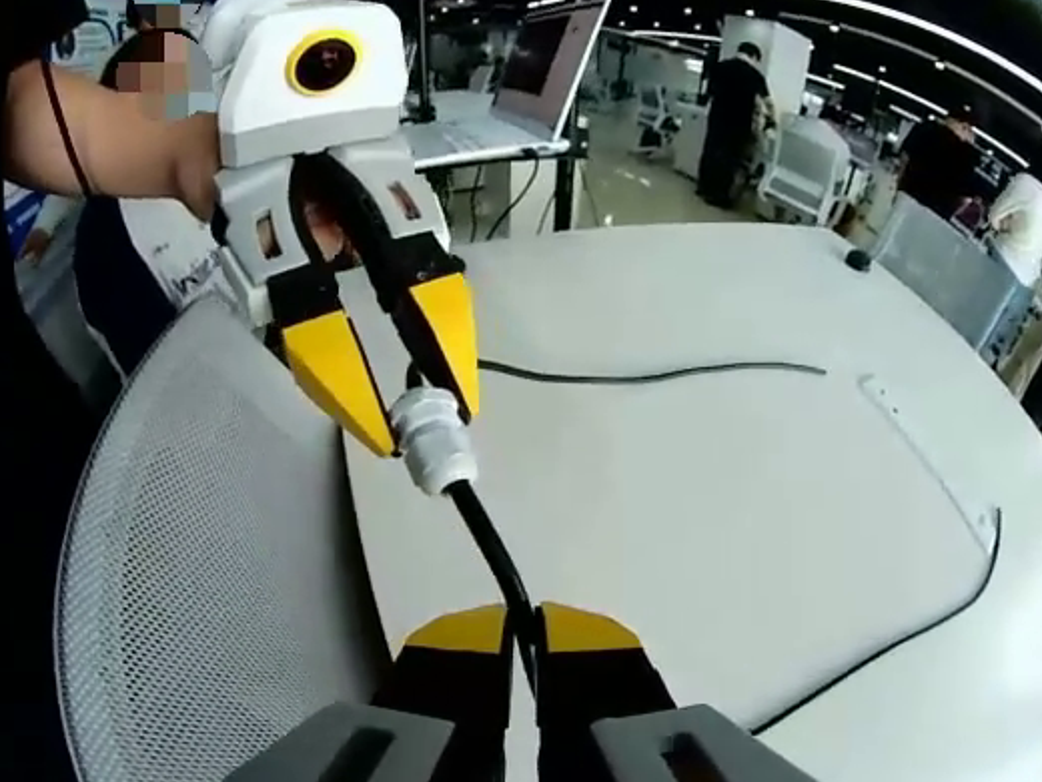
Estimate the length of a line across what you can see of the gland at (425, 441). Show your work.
Physical span ≈ 2.2 cm
Edges: (399, 452), (466, 426)
Span in the image = sqrt((466 - 399)^2 + (452 - 426)^2) = 72 px
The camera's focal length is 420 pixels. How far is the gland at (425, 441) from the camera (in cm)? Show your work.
Distance = focal length * physical span / span in the image = 420 * 2.2 / 72 = 12.8 cm
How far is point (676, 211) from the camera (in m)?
2.85
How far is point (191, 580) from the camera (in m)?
0.17
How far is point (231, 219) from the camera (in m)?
0.12
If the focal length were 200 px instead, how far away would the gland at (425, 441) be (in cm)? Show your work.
Distance = focal length * physical span / span in the image = 200 * 2.2 / 72 = 6.1 cm
